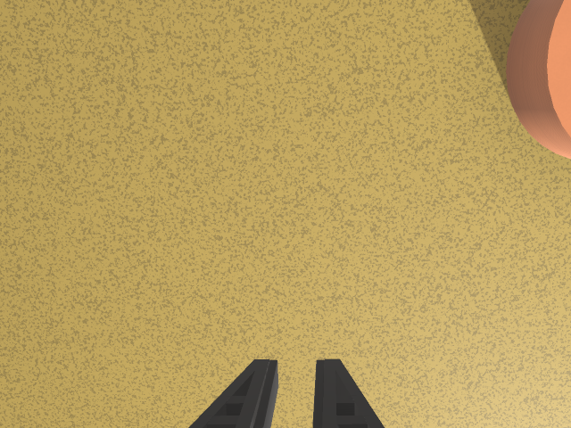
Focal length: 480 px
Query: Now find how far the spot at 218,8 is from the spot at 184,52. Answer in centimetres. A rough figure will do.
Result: It comes to 3 centimetres.
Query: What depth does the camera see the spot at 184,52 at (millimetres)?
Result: 247 millimetres, roughly.
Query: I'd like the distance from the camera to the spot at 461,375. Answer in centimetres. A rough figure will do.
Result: It's roughly 27 centimetres from the lens.
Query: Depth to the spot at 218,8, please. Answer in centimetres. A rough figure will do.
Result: Approximately 24 centimetres.
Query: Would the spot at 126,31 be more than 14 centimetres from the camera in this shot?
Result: Yes
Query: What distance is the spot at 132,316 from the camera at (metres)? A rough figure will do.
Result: Roughly 0.28 metres.
